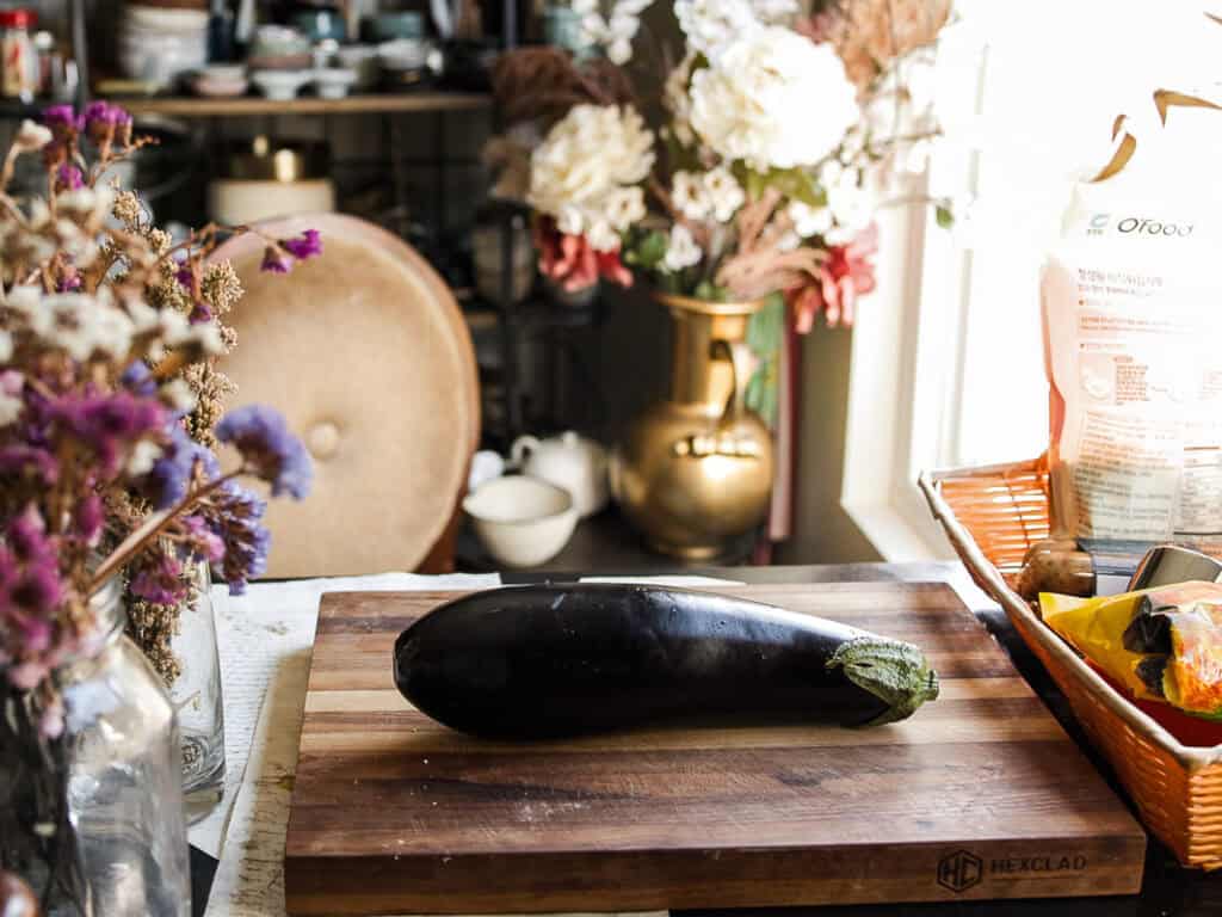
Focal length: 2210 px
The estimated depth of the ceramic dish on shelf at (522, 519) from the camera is two hundred fifty-eight centimetres.
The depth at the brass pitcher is two hundred forty-two centimetres.
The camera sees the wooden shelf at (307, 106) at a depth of two hundred eighty centimetres.
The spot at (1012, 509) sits one hundred eighty centimetres from the camera.
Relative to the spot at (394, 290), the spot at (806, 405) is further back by forty-four centimetres.
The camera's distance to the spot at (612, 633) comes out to one hundred fifty-seven centimetres.
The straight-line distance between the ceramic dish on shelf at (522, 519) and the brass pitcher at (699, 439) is twenty-seven centimetres.
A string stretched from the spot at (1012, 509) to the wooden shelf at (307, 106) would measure one hundred thirty-two centimetres.
